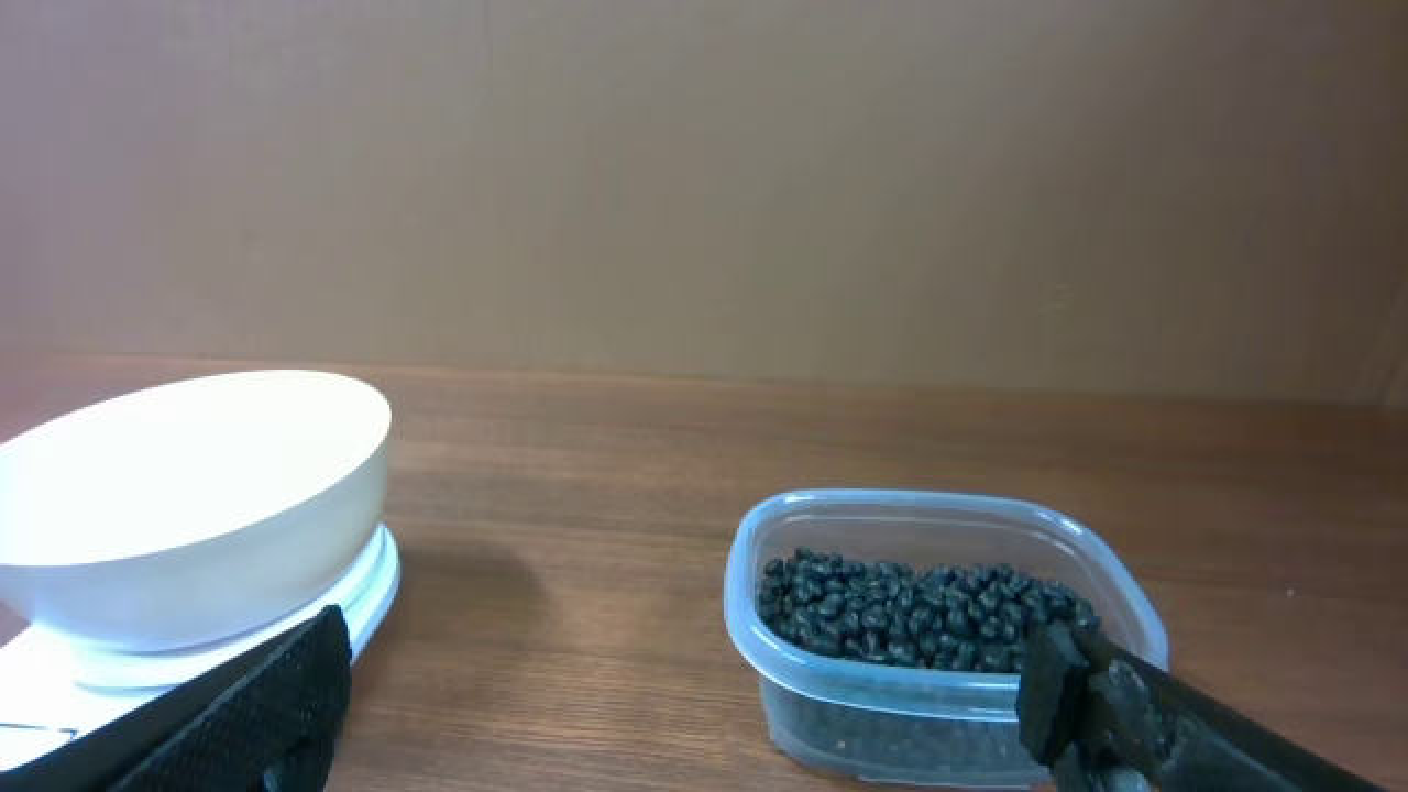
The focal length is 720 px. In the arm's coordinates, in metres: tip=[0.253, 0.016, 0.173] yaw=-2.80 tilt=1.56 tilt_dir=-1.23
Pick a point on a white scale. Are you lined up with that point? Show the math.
White scale: at (71, 685)
Where the gripper would land if lowered vertically: below the image
Gap right in the image ≈ -0.261 m
Gap up in the image ≈ 0.143 m
Image right, in the arm's axes = (cos(yaw), sin(yaw)) = (cos(-2.80), sin(-2.80)) = (-0.942, -0.335)
Image up, in the arm's axes = (-sin(yaw), cos(yaw)) = (0.335, -0.942)
Move = gap right × image right + gap up × image up = -0.261 × (-0.942, -0.335) + 0.143 × (0.335, -0.942) = (0.294, -0.047) m
Target = tip + move = (0.253, 0.016) + (0.294, -0.047) = (0.547, -0.031) m
Length of the move = √(0.294² + (-0.047)²) = 0.298 m
Lined up (within 0.02 m)? 0.298 ≥ 0.02, so no
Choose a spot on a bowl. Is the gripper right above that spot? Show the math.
Bowl: at (192, 493)
Where the gripper would land if lowered vertically: below the image
Gap right in the image ≈ -0.269 m
Gap up in the image ≈ 0.244 m
Image right, in the arm's axes = (cos(yaw), sin(yaw)) = (cos(-2.80), sin(-2.80)) = (-0.942, -0.335)
Image up, in the arm's axes = (-sin(yaw), cos(yaw)) = (0.335, -0.942)
Move = gap right × image right + gap up × image up = -0.269 × (-0.942, -0.335) + 0.244 × (0.335, -0.942) = (0.335, -0.140) m
Target = tip + move = (0.253, 0.016) + (0.335, -0.140) = (0.588, -0.124) m
Length of the move = √(0.335² + (-0.140)²) = 0.363 m
Lined up (within 0.02 m)? 0.363 ≥ 0.02, so no
